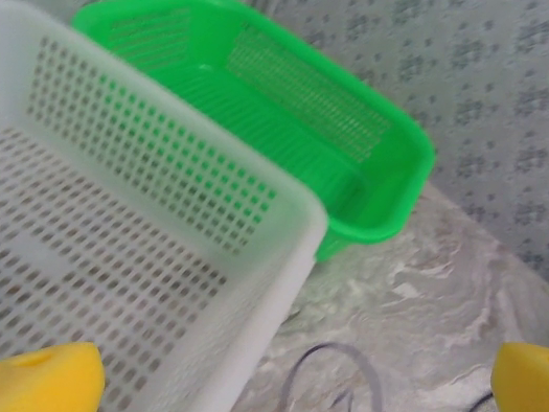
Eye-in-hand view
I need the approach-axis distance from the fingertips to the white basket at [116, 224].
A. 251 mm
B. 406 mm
A
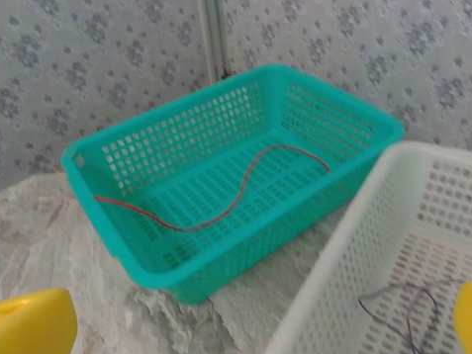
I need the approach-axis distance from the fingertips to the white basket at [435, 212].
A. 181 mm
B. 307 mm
B
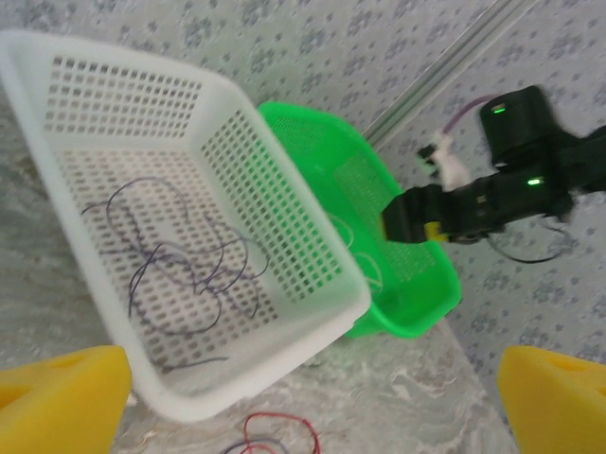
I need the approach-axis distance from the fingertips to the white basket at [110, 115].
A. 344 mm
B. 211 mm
A
